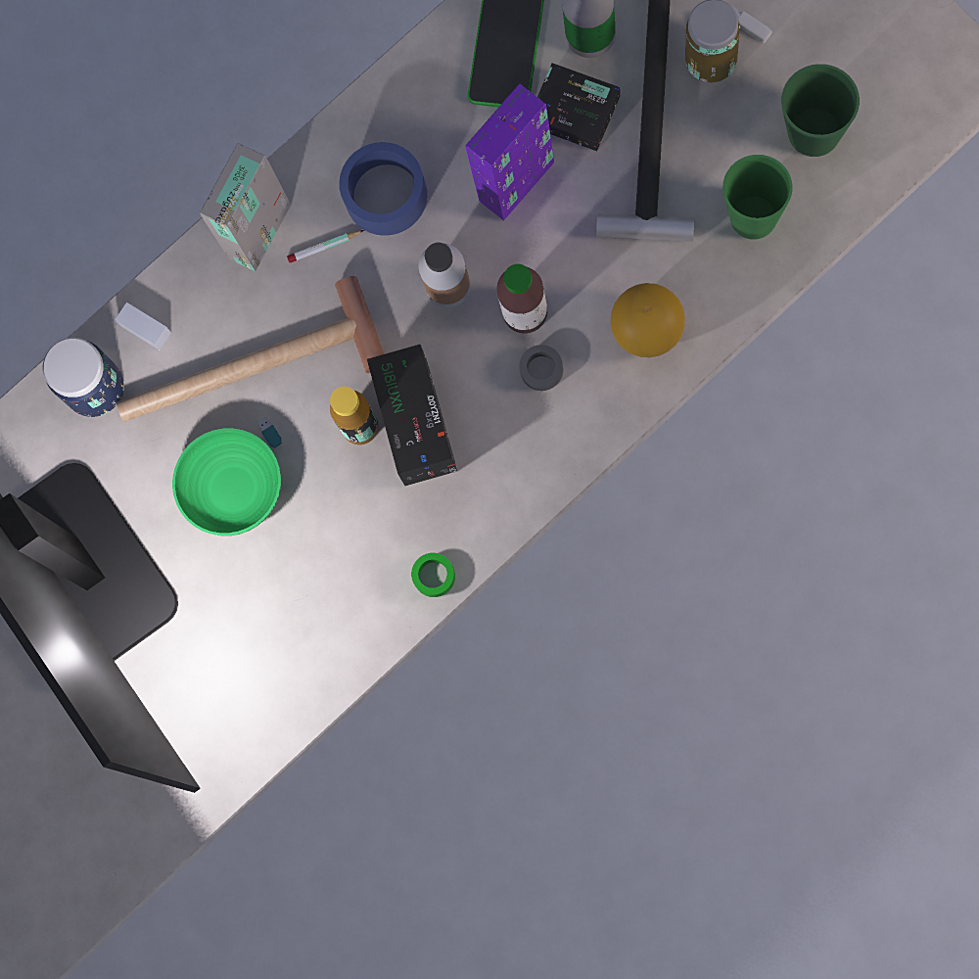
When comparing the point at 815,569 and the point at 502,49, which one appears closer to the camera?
the point at 502,49

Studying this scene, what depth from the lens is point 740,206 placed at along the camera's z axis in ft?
8.208

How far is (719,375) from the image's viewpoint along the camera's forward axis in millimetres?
3357

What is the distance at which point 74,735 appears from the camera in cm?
244.6

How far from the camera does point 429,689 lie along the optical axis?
3297 millimetres

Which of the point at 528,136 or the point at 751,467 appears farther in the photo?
the point at 751,467

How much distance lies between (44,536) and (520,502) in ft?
1.763

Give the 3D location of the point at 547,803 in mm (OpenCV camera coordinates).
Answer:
(86, 465, 3250)

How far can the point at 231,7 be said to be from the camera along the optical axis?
3.537m

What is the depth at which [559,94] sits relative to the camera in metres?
2.519

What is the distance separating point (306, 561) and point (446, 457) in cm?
20.6

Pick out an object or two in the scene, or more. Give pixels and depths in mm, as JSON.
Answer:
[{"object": "plug", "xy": [753, 26], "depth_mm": 2535}, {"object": "pencil", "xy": [322, 246], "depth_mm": 2526}]

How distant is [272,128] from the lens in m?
3.491

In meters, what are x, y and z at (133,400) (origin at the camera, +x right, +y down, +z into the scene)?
(-0.404, -0.101, 2.490)

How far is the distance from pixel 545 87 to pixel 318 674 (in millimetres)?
720

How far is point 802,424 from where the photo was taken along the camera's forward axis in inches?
131.18

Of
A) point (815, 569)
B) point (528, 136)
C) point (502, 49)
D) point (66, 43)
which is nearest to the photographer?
point (528, 136)

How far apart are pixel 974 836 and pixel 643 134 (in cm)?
125.8
